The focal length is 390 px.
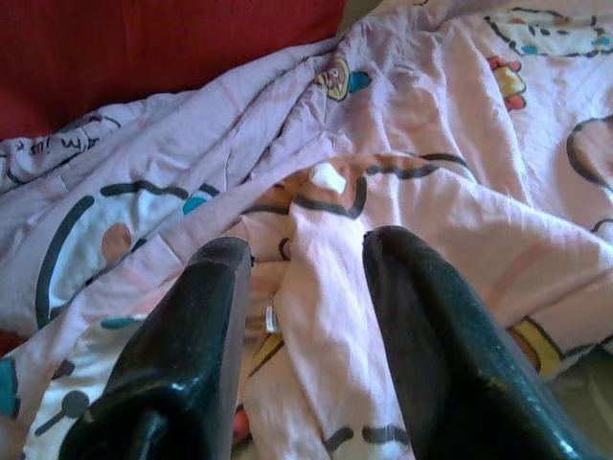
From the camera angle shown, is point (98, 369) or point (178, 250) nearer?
point (98, 369)

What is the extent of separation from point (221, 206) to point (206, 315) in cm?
33.0

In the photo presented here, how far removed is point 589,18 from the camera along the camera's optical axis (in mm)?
690

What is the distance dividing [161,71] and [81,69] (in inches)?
3.42

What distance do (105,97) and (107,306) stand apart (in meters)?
0.240

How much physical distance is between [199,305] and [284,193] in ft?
1.029

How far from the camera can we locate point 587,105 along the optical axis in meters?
0.538

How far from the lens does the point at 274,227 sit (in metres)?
0.350

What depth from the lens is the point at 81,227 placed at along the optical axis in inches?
13.46

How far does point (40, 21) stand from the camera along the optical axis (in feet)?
1.018

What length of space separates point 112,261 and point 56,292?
0.051 metres

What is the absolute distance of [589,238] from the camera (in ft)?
0.921

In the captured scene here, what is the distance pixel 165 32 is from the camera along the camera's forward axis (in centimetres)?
39.3

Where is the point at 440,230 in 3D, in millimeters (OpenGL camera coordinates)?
(120, -4, -329)

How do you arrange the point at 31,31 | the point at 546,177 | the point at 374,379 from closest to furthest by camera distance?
the point at 374,379
the point at 31,31
the point at 546,177

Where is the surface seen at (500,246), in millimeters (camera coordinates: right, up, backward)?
(159, -17, -304)

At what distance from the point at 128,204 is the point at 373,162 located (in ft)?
0.772

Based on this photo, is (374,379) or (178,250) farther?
(178,250)

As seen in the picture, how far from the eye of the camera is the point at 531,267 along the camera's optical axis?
0.948ft

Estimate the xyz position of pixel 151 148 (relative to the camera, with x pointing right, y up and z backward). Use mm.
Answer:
(-150, 78, -385)

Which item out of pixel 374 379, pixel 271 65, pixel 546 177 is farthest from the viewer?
pixel 271 65

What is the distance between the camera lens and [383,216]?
1.113 feet
